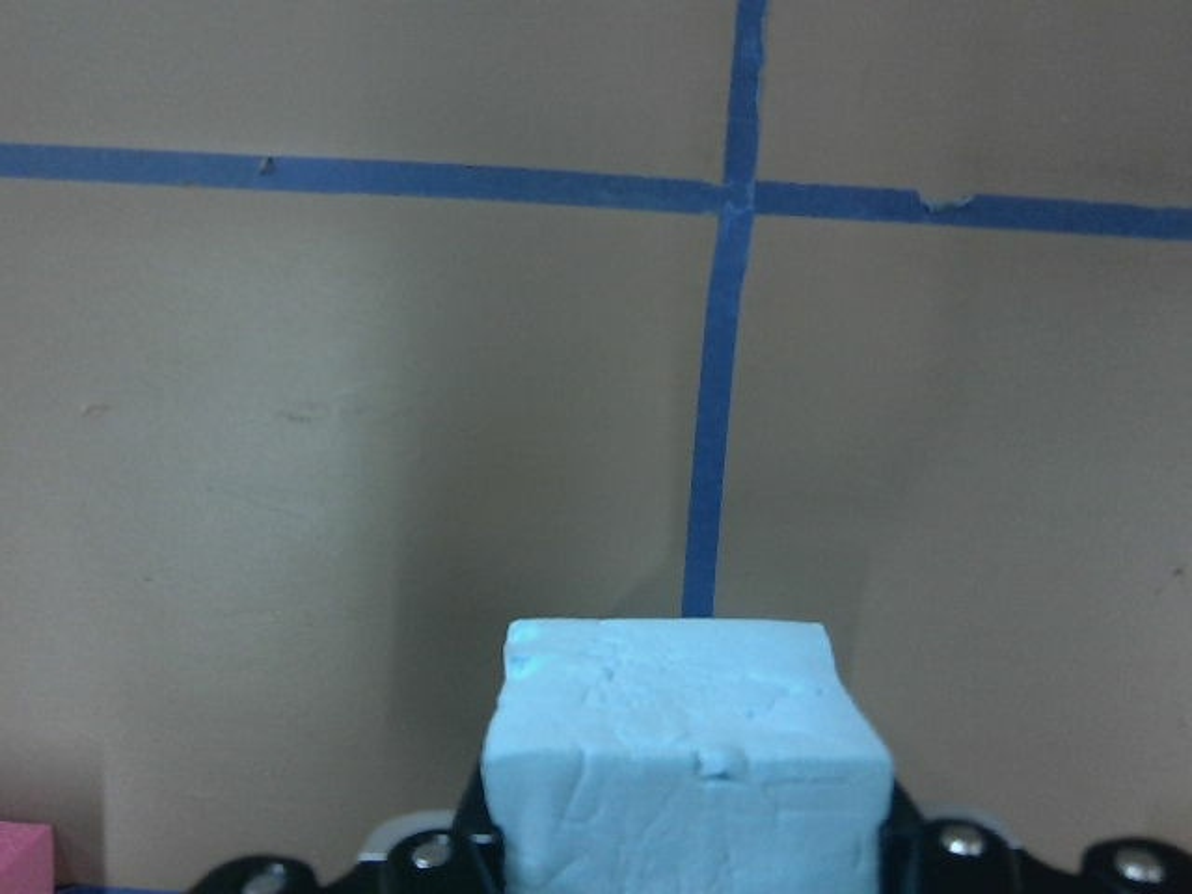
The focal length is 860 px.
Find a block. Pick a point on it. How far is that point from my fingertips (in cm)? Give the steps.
Where the fingertips would meet: at (668, 760), depth ~ 16.0 cm
Block: at (667, 755), depth ~ 12.6 cm
Ahead = object depth - fingertip depth = 12.6 - 16.0 = -3.4 cm
Right of the fingertips ~ -0.3 cm
Down from the fingertips ~ -1.3 cm
Distance = sqrt(ahead**2 + right**2 + down**2) = sqrt((-3.4)**2 + (-0.3)**2 + (-1.3)**2) = 3.7 cm
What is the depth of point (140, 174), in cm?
25.2
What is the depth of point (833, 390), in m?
0.263
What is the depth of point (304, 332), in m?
0.259
